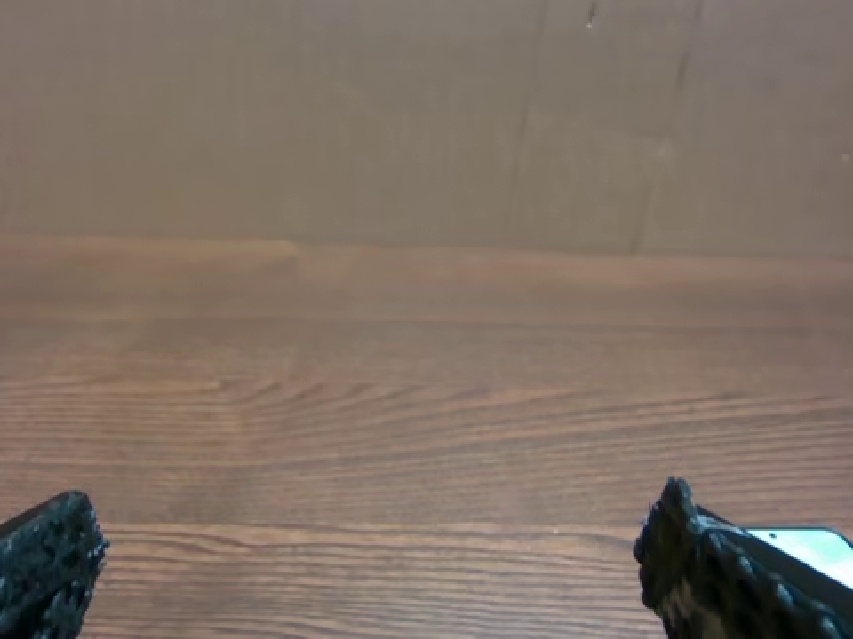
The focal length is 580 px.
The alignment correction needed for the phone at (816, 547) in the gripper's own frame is 0.22 metres to the right and 0.16 metres down.
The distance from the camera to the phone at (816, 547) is 0.29 metres.
